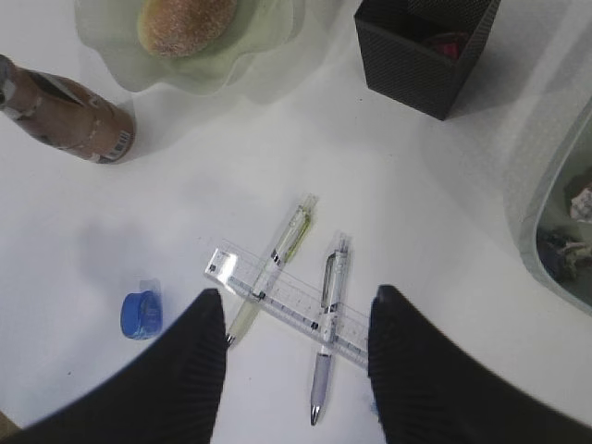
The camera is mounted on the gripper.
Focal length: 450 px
> How much must you move, and which ways, to put your fingers on the bread?
A: 0.09 metres left, 0.05 metres down and 0.32 metres forward
B: 0.09 metres right, 0.05 metres up and 0.32 metres forward
C: 0.09 metres right, 0.05 metres down and 0.32 metres forward
D: 0.09 metres left, 0.05 metres up and 0.32 metres forward
D
> Tell me which way, left or right, the TCP should go for the blue-grey pen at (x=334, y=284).
A: left
B: right
B
> Would the blue-grey pen remain out ahead of the end effector after it moves 0.14 metres forward?
A: Yes
B: No
A
